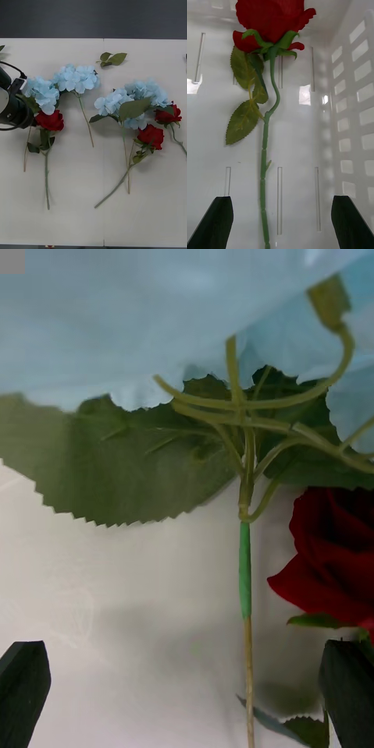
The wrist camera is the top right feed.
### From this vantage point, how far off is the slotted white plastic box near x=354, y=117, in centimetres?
Along the camera's viewing axis, the slotted white plastic box near x=354, y=117 is 18 centimetres out.

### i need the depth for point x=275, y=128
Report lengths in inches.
The z-distance from the camera to point x=275, y=128 is 8 inches.

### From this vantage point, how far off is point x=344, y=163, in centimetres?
Point x=344, y=163 is at a depth of 19 centimetres.

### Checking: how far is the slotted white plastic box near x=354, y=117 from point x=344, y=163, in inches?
Between the slotted white plastic box near x=354, y=117 and point x=344, y=163, the distance is 2 inches.

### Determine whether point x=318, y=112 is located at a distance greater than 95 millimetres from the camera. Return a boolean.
True

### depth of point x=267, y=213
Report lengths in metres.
Seen from the camera, point x=267, y=213 lies at a depth of 0.17 metres.

